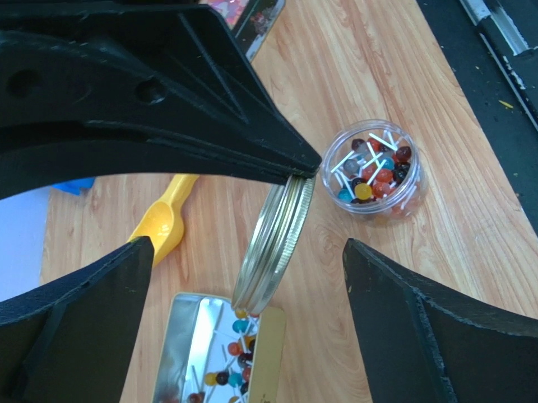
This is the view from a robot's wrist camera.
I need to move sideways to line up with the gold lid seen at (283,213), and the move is 0.014 meters to the right.
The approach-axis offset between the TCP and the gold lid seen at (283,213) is 0.008 meters.
